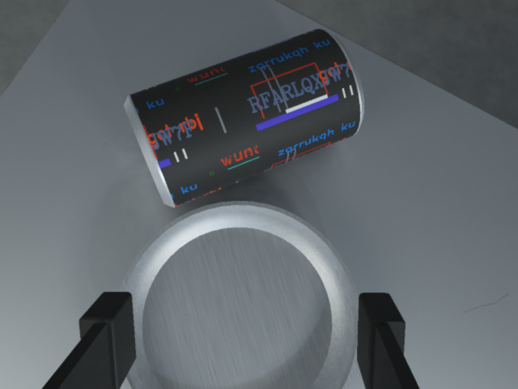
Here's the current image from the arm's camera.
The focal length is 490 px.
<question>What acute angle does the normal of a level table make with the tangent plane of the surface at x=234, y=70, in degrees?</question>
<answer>60</answer>
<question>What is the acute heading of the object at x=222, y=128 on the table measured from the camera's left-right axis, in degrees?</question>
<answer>24</answer>
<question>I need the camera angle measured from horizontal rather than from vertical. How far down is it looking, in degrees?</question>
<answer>77</answer>
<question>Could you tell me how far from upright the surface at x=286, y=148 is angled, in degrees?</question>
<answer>26</answer>
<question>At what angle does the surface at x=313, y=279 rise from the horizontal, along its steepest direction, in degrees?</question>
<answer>0</answer>
